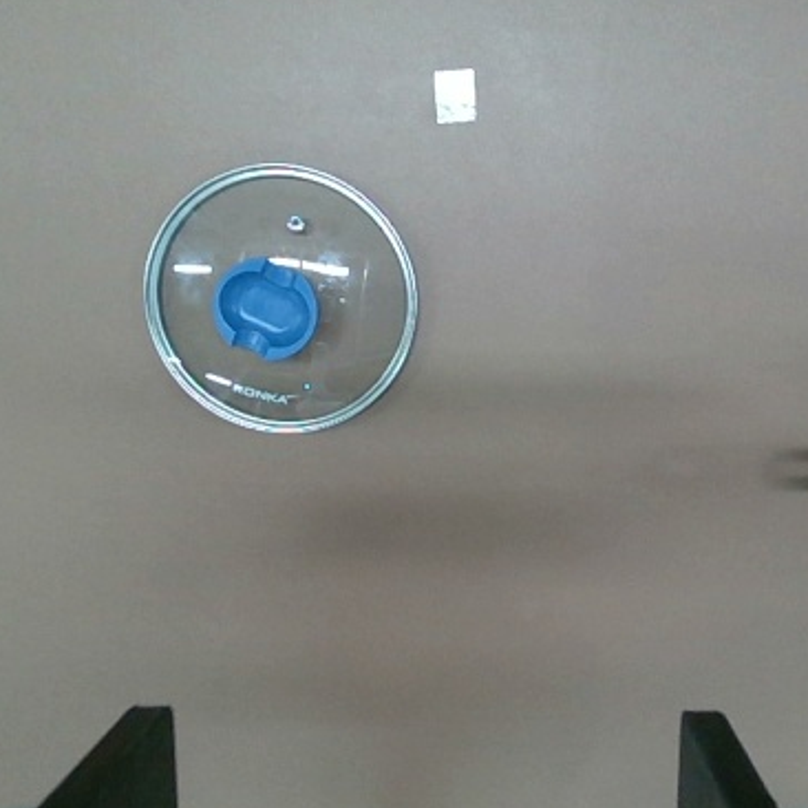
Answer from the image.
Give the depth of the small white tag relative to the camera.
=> Around 52.2 cm
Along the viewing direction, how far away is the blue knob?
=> Around 50.2 cm
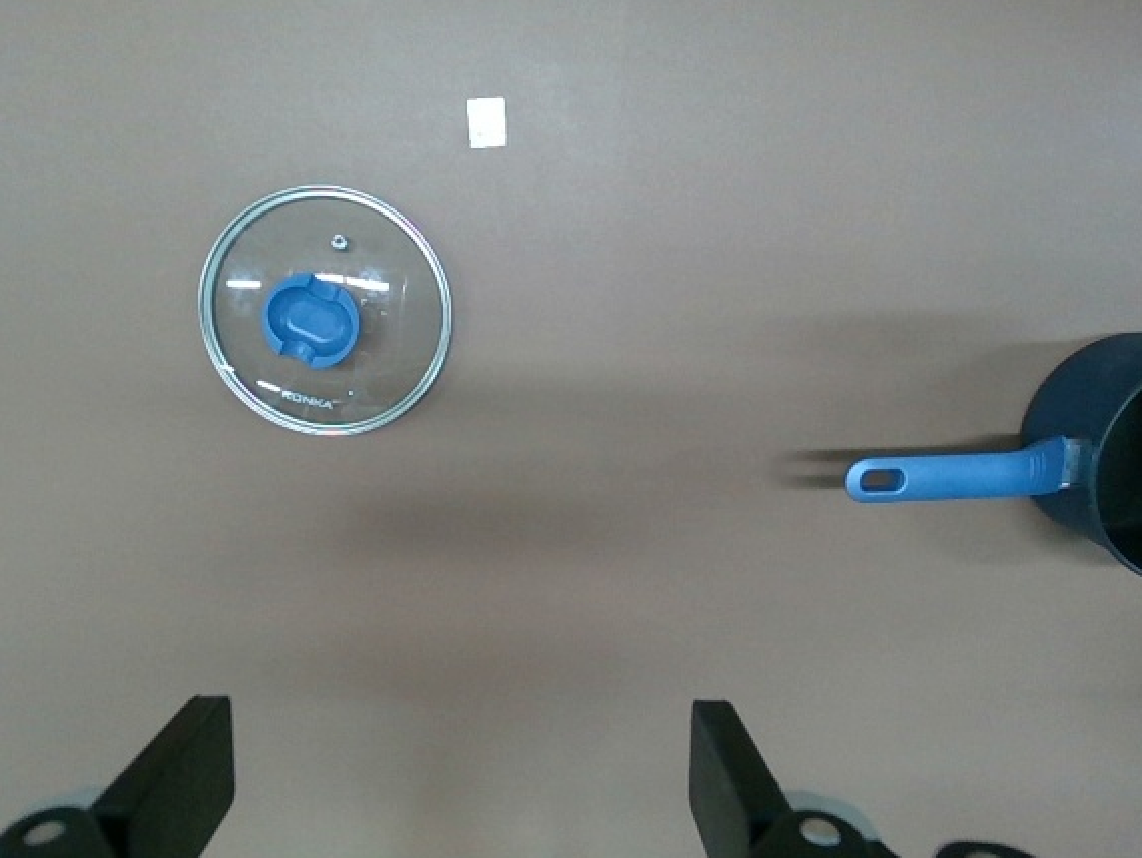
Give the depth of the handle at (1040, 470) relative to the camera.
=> Around 50.6 cm
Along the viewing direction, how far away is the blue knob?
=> Around 49.2 cm
